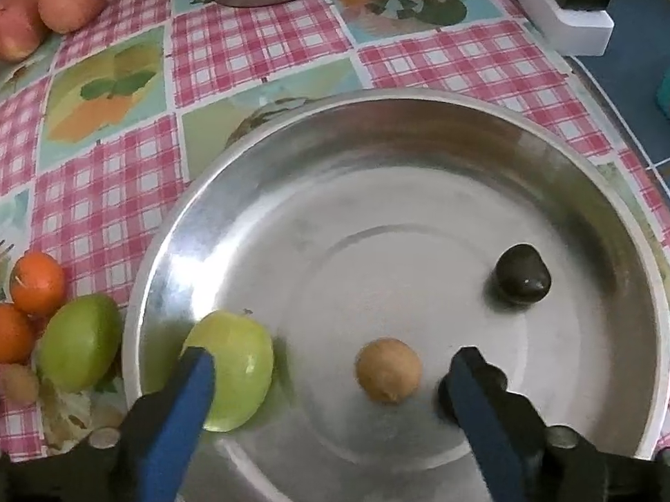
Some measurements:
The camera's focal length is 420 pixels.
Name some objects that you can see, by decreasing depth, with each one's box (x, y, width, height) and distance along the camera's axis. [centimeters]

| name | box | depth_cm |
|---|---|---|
| brown round fruit | [10, 251, 56, 66] | 19.3 |
| green fruit | [36, 293, 86, 99] | 17.0 |
| black round fruit | [493, 243, 59, 62] | 16.9 |
| brown round fruit | [355, 338, 67, 66] | 16.7 |
| green fruit | [182, 311, 92, 121] | 15.8 |

